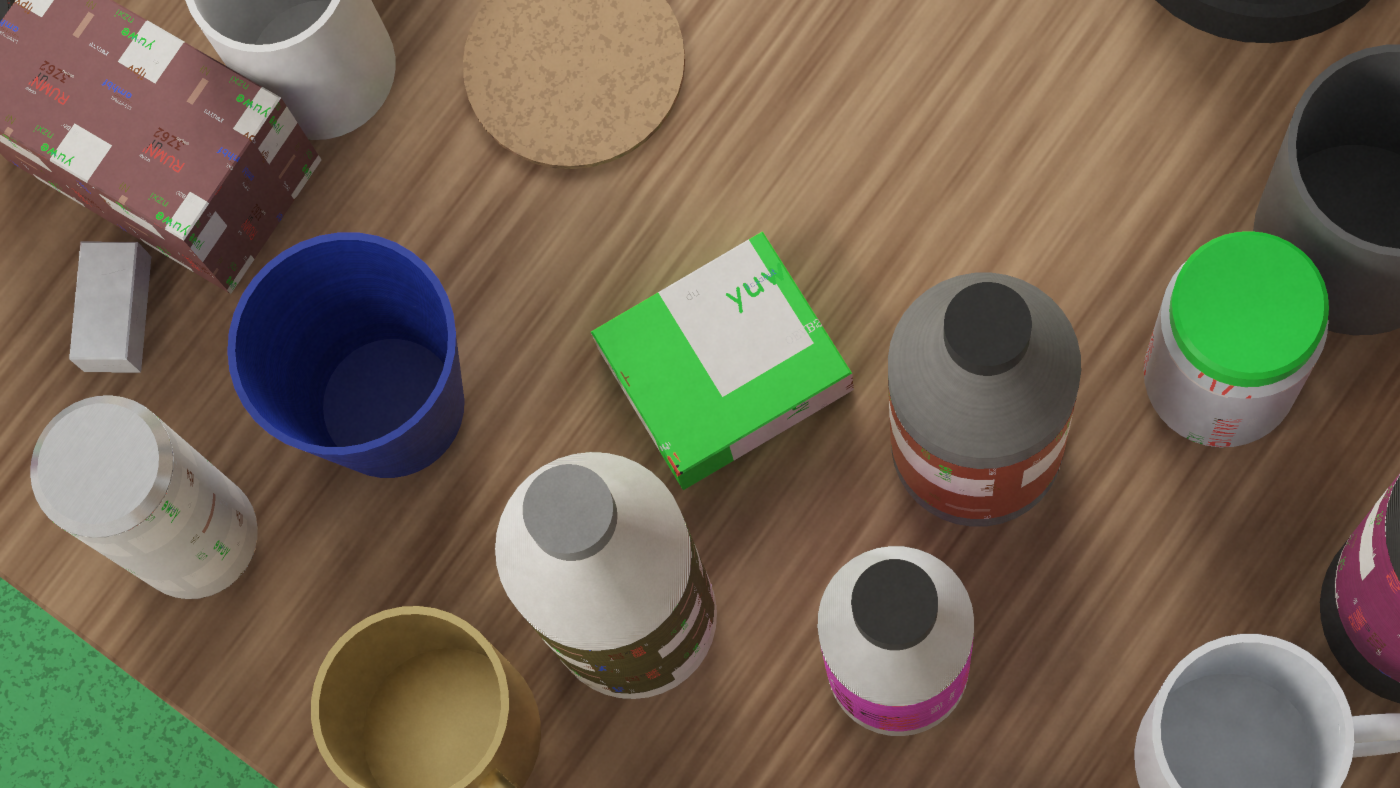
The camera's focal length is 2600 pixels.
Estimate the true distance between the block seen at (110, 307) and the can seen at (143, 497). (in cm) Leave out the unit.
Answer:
16.4
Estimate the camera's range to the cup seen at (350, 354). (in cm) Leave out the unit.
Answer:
108.3
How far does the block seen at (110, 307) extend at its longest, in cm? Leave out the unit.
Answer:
5.4
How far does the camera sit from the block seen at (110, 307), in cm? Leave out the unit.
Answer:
107.9
